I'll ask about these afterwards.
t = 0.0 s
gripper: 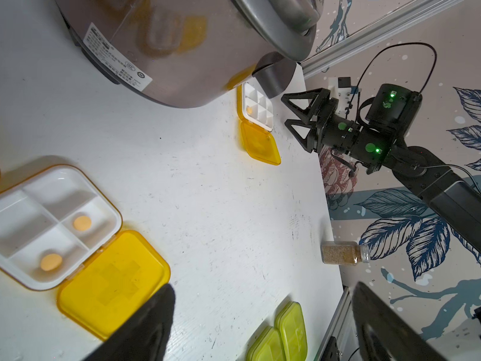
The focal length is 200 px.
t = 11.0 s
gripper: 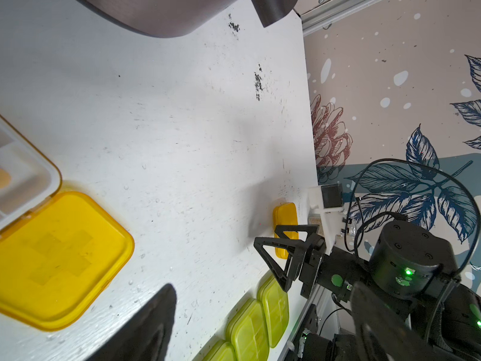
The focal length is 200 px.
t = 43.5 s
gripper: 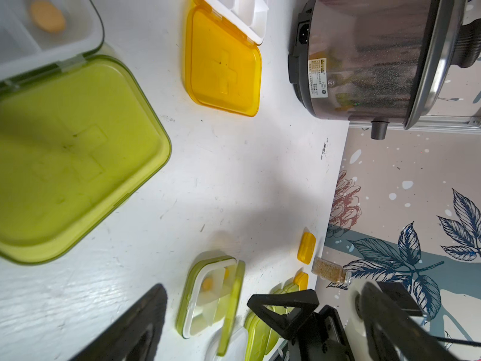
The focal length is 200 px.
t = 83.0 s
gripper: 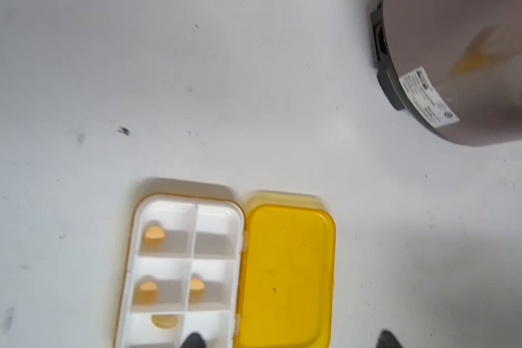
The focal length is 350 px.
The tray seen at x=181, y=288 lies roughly 144 mm from the fingertips.
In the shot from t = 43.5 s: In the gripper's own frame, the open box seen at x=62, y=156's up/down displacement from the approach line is 48 mm up.
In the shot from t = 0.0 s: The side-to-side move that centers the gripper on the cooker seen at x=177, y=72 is 72 mm to the left.
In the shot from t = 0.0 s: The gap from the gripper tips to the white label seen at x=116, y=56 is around 195 mm.
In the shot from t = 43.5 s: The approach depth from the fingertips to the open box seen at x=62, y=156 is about 40 mm.
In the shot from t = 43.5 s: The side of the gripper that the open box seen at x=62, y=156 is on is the left.
